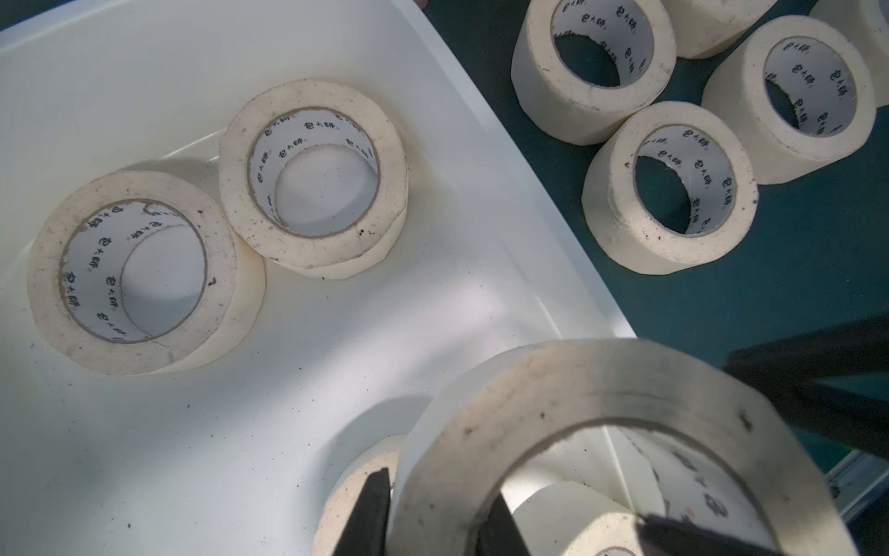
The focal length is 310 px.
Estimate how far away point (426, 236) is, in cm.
23.2
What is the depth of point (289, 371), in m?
0.214
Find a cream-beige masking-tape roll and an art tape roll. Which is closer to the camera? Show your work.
Cream-beige masking-tape roll: pixel (579, 110), depth ≈ 22.7 cm
Art tape roll: pixel (128, 207), depth ≈ 18.4 cm
Depths: 18.4 < 22.7
Answer: art tape roll
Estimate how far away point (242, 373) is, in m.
0.212
